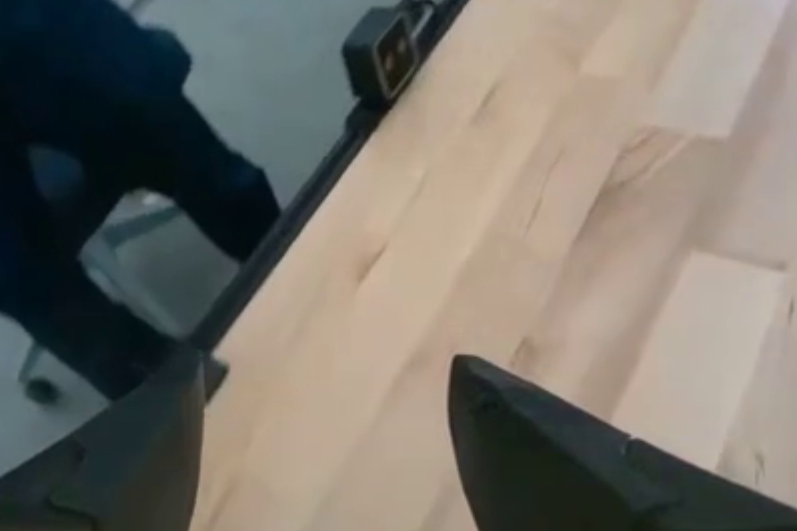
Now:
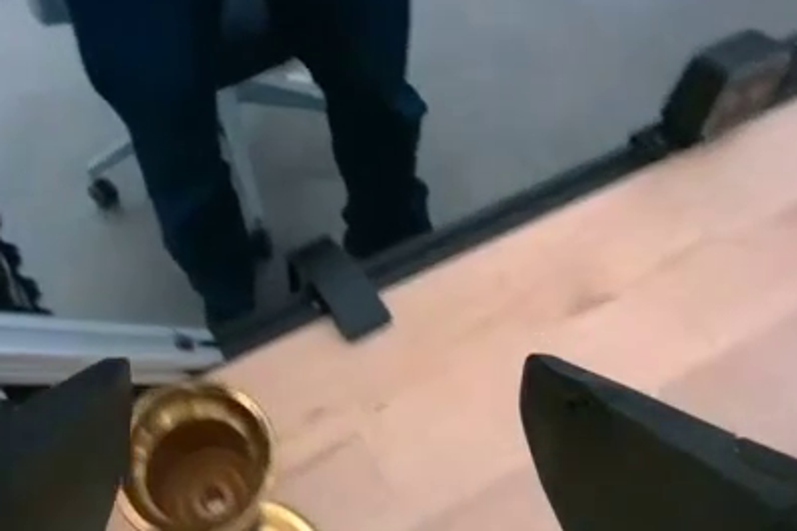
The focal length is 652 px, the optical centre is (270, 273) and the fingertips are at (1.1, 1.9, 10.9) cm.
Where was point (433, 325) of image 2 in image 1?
[262, 353]
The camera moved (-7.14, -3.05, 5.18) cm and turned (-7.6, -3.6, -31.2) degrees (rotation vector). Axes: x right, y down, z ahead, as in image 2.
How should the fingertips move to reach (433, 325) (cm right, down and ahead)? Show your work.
In image 1: (262, 353)
Lens distortion: small
Corrected for the turn = (262, 353) rotated by (7.6, 3.6, 31.2) degrees = (284, 266)
Disparity in x = 284 - 433 = -149 px
Pixels from centre = 284 - 270 = 14 px
Depth = (focal length * move right - pixels from centre * move ahead) / disparity = (652 * (-7.14) - 14 * 5.18) / (-149) = (-4655.28 - 72.52) / (-149) = -4727.8 / (-149) = 31.7 cm
Right of the camera = (x - centre x) * depth / focal length = (433 - 270) * 31.7 / 652 = 7.9 cm
Down from the camera = (y - centre y) * depth / focal length = (325 - 273) * 31.7 / 652 = 2.5 cm
Offset = (right, down, depth) - fingertips = (7.9, 2.5, 31.7) - (1.1, 1.9, 10.9) = (6.8, 0.6, 20.8) cm
Between the fingers? no
